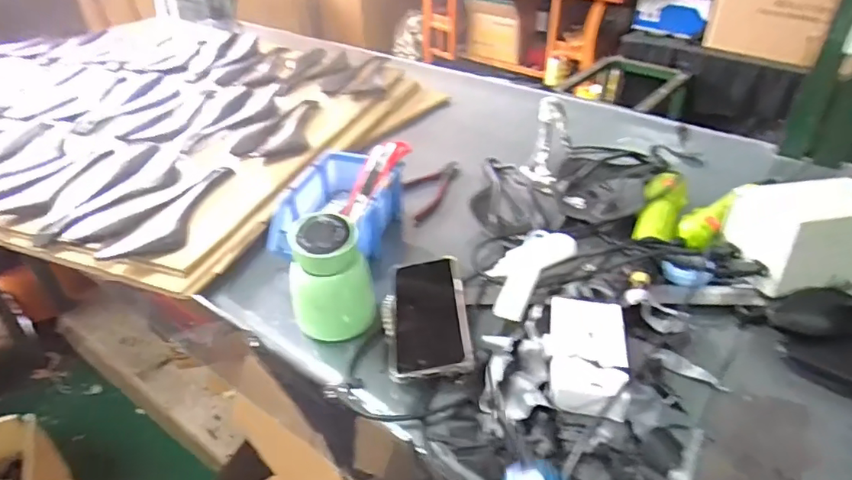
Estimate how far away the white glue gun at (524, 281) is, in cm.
60.3
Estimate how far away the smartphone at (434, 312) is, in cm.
55.9
